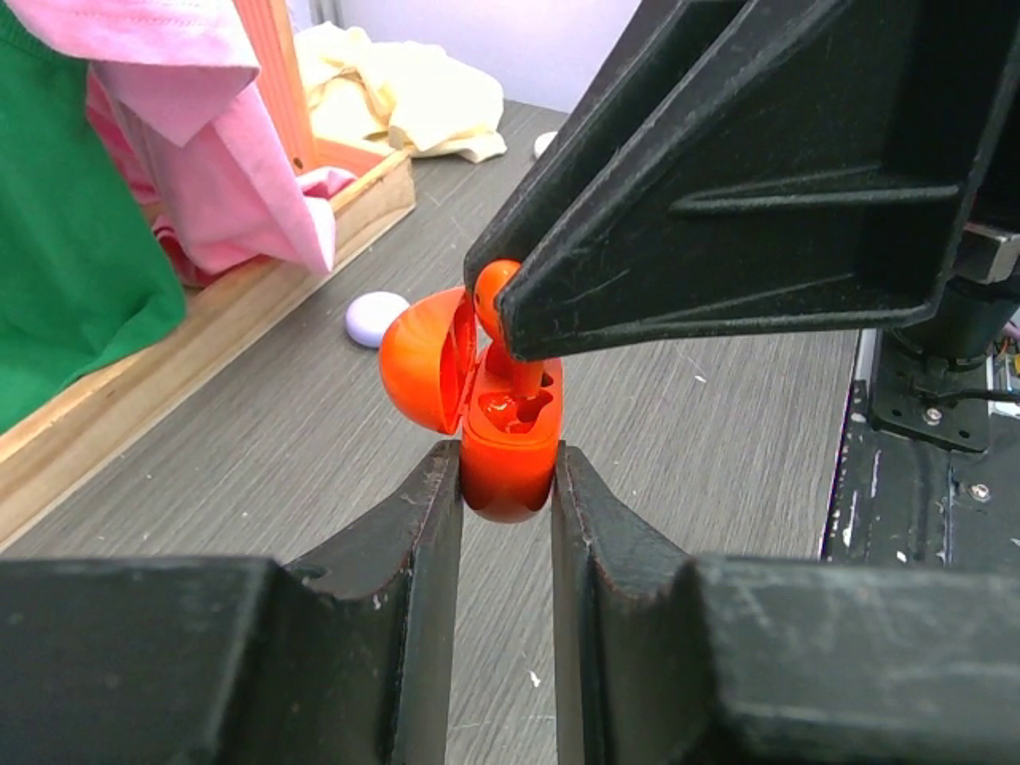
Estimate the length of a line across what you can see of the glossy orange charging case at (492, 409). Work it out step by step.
Real size ~ 5.1 cm
Edges: (435, 295), (541, 507)
Size in the image = sqrt((541 - 435)**2 + (507 - 295)**2) = 237 px
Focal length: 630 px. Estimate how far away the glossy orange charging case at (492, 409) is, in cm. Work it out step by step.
Distance from the camera = focal length * real size / size in the image = 630 * 5.1 / 237 = 13.6 cm
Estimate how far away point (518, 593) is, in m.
0.33
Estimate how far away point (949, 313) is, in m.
0.41
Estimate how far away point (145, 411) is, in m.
0.39
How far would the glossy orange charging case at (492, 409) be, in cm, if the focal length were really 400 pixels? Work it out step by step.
Distance from the camera = focal length * real size / size in the image = 400 * 5.1 / 237 = 8.6 cm
